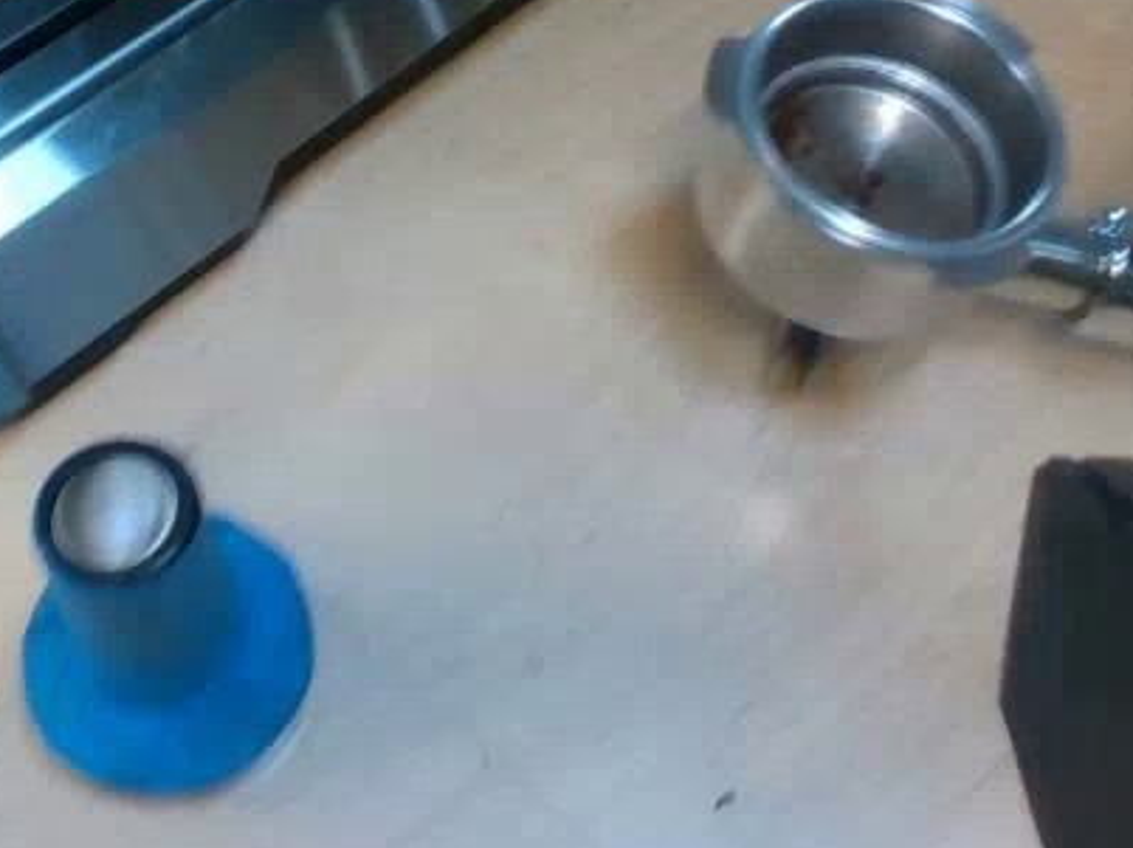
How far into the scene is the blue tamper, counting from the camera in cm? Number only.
26.4

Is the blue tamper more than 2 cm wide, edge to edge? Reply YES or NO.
YES

